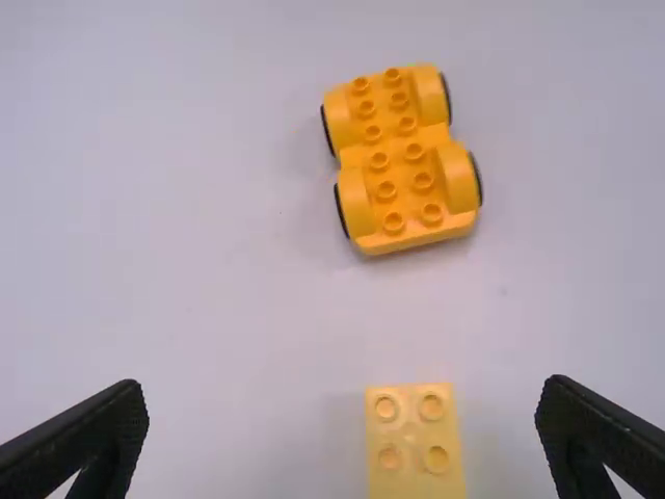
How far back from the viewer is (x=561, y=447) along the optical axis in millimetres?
85

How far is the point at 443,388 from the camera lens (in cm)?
14.0

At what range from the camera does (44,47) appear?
31.8 centimetres

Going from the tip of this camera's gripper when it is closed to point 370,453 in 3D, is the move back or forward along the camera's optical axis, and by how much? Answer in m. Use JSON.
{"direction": "forward", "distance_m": 0.042}

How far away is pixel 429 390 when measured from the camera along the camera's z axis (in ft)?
0.459

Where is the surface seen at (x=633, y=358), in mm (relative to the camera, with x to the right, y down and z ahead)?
(111, 40, 152)

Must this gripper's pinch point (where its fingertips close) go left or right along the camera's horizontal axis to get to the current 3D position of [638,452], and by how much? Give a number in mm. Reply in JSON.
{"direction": "right", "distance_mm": 47}

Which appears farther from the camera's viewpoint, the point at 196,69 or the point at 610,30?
the point at 196,69

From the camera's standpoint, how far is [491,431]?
0.152 metres

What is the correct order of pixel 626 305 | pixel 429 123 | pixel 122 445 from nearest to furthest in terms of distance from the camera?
pixel 122 445 < pixel 626 305 < pixel 429 123

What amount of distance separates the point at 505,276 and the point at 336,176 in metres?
0.096

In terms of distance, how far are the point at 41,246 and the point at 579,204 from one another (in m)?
0.290

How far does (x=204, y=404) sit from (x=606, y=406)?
157 mm

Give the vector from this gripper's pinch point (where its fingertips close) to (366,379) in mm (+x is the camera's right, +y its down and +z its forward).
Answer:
(10, 18, 75)

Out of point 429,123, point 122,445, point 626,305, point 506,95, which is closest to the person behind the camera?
point 122,445

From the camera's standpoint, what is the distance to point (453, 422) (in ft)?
0.444

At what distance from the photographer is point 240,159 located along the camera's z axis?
9.06 inches

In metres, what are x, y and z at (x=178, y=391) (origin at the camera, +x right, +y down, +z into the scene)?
(-0.075, 0.063, 0.185)

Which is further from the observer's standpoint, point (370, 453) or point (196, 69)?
point (196, 69)

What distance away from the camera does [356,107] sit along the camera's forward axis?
7.61 inches

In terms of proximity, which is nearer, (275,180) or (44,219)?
(275,180)

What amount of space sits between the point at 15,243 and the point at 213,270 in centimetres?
13.8

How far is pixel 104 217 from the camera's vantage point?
23.5cm

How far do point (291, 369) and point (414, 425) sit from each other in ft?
0.204

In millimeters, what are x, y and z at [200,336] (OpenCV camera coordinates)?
(-67, 39, 193)

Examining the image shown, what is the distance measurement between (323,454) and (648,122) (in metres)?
0.209

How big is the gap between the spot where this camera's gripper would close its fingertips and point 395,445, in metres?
0.054
